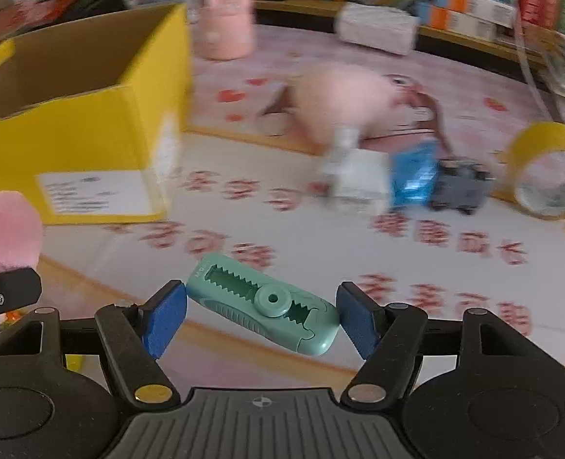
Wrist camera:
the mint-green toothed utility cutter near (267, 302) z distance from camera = 13.2 centimetres
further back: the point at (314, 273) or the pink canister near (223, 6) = the pink canister near (223, 6)
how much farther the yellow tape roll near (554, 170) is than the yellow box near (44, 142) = 12.3 centimetres
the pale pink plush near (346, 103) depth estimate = 29.0 centimetres
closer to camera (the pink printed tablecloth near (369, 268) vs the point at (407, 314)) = the point at (407, 314)
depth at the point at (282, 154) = 32.5 centimetres
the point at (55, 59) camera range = 34.1 centimetres
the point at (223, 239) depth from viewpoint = 25.9 centimetres
